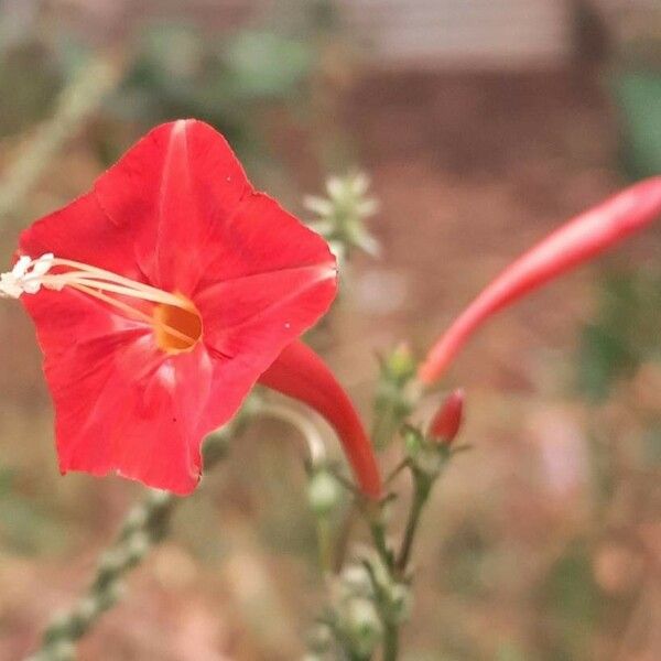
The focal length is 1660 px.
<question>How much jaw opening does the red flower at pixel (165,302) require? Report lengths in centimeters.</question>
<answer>2</answer>
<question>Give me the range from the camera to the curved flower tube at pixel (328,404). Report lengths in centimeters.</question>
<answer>11</answer>
